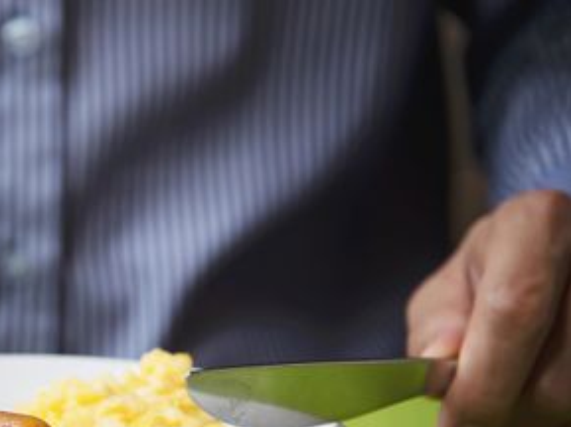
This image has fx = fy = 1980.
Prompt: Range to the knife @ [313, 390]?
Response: 0.659m

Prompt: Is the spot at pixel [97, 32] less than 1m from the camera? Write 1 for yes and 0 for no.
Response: 1

